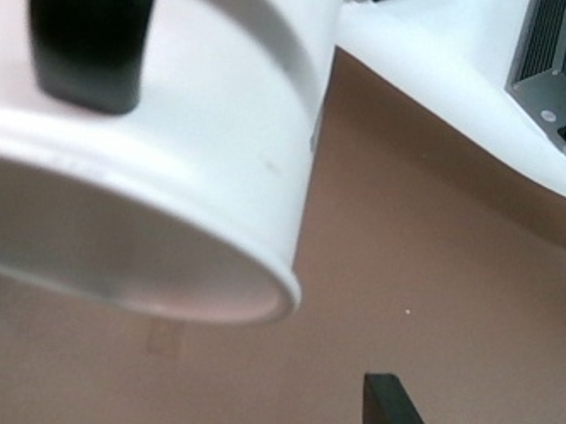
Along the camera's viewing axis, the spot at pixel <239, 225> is 4 inches out.
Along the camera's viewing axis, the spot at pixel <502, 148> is 28 inches out.
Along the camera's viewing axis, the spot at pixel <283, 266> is 5 inches out.
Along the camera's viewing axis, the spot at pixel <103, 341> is 15 inches out.
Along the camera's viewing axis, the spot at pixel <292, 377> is 18 inches out.
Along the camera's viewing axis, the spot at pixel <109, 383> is 15 inches out.
